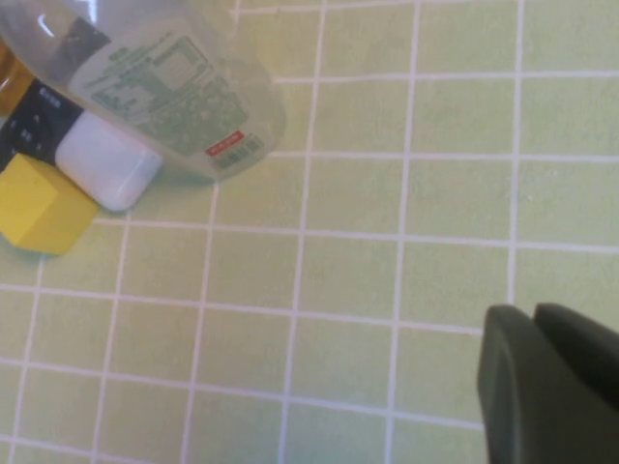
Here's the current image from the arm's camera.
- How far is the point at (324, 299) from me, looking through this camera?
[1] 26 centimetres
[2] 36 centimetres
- [2] 36 centimetres
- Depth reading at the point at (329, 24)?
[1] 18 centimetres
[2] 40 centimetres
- [2] 40 centimetres
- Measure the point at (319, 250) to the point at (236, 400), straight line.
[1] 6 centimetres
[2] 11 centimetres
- [2] 11 centimetres
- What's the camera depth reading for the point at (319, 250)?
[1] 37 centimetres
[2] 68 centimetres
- [1] 37 centimetres
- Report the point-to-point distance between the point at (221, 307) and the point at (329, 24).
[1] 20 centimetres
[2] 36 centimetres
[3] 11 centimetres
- [1] 20 centimetres
